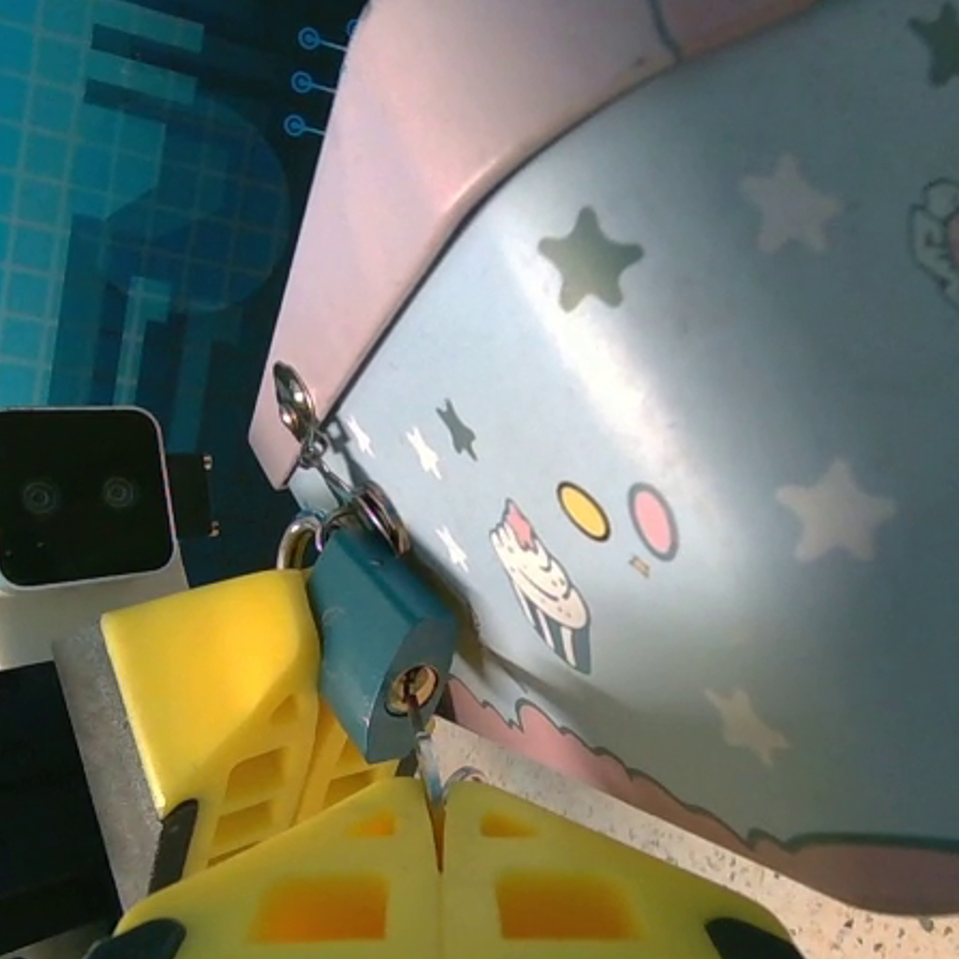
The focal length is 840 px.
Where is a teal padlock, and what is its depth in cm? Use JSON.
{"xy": [387, 629], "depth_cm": 11.2}
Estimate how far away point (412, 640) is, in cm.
11.0
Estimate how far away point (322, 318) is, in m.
0.089
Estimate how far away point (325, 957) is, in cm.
6.0
